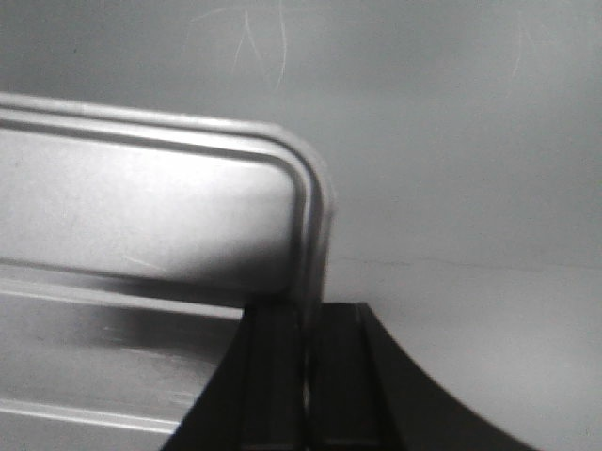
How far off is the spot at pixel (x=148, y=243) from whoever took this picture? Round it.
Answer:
~12 centimetres
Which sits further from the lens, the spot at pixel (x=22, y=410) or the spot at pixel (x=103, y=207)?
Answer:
the spot at pixel (x=22, y=410)
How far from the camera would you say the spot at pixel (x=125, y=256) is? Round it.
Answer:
~12 centimetres
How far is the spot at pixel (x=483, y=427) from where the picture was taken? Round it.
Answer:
~7 centimetres
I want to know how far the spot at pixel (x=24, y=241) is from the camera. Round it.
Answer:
~12 centimetres
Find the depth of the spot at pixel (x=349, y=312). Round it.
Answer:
~11 centimetres
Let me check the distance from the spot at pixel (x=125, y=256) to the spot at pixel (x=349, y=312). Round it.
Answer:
~6 centimetres
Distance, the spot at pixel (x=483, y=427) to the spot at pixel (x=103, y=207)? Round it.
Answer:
~10 centimetres
